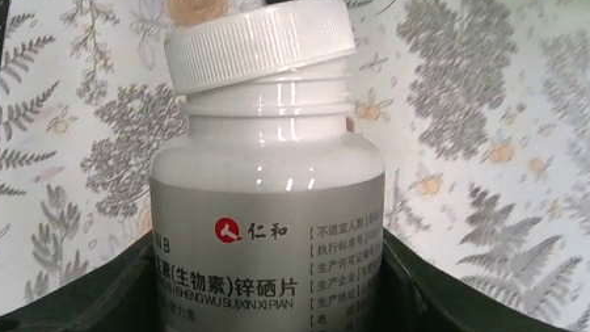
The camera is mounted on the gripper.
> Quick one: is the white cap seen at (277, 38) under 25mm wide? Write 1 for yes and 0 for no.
1
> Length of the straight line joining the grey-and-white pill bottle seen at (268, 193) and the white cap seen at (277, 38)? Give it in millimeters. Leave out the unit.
27
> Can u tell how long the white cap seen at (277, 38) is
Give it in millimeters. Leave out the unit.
36
